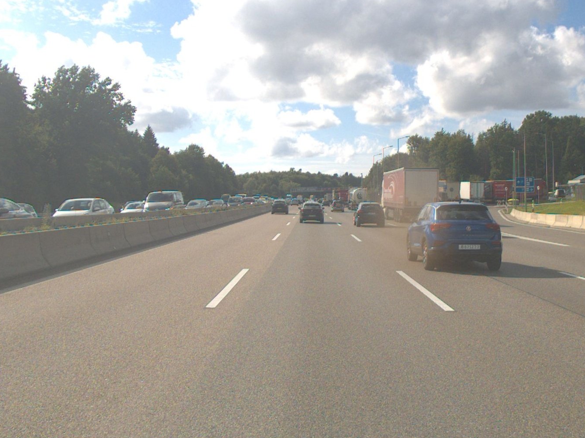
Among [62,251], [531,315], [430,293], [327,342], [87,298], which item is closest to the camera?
[327,342]

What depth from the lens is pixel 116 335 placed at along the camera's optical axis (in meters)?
8.19

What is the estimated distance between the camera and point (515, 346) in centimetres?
752

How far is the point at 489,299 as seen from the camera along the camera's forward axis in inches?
442

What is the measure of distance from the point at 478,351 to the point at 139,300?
577 cm

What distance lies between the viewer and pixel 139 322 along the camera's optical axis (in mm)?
9112

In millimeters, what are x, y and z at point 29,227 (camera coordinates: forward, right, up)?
(18240, -6672, -205)

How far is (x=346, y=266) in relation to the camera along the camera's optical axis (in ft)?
55.9

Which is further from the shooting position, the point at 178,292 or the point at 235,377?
the point at 178,292

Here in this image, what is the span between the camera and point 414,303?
10762 mm

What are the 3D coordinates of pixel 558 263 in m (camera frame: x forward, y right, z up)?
(17.58, 6.77, -1.10)

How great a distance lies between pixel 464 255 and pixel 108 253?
33.9ft

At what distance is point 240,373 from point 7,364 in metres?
2.26

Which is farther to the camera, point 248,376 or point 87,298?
point 87,298

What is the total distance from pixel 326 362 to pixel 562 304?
5.21 metres

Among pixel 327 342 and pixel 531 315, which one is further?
pixel 531 315

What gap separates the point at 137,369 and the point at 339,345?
7.13ft

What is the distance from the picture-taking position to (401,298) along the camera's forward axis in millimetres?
11327

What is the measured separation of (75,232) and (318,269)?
20.9 ft

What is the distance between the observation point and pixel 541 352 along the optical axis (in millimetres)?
7196

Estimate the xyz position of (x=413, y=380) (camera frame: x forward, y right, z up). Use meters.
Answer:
(6.15, 1.07, -1.36)

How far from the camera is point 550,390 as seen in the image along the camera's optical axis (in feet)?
18.6

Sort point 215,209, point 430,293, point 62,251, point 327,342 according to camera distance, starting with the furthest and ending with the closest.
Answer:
point 215,209
point 62,251
point 430,293
point 327,342
